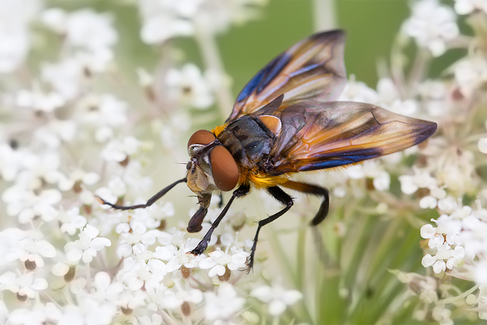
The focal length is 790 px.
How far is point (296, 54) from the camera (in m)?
0.04
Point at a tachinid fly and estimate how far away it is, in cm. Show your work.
Location: (290, 133)
Opposite edges: (111, 206), (433, 122)
Apparent span = √((433 - 111)² + (206 - 122)²) = 333 px
True span ≈ 1.5 cm
Depth = focal length · true span / apparent span = 790 · 1.5 / 333 = 3.6 cm
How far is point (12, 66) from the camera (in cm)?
4.4
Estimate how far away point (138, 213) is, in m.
0.04
